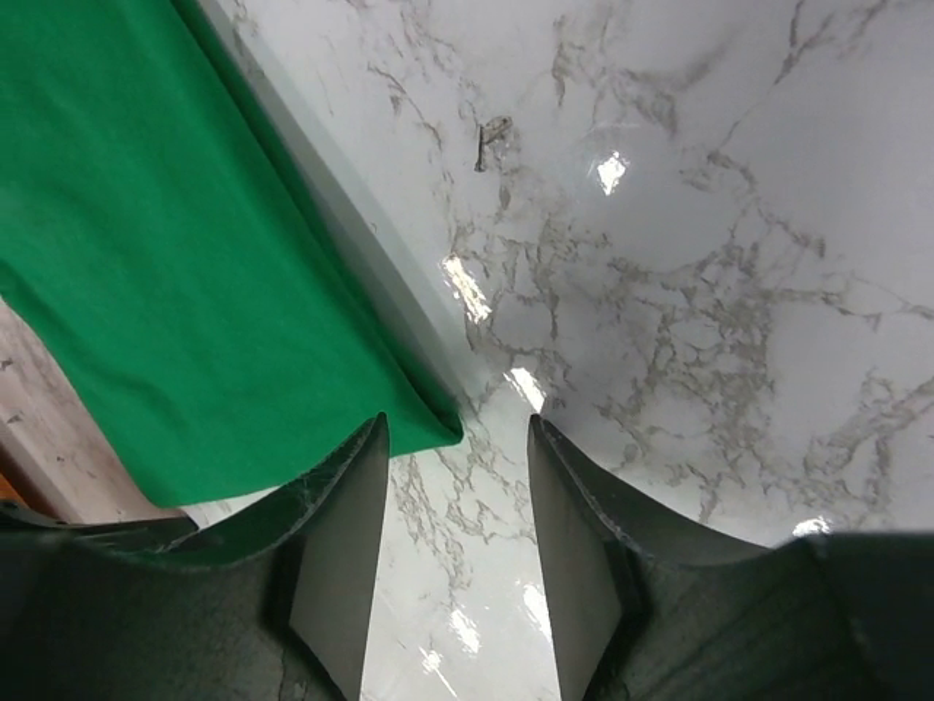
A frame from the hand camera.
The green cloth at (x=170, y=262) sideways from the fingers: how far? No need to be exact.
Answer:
Best guess: 9 centimeters left.
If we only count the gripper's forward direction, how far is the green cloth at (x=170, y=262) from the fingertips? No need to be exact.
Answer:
6 centimeters more.
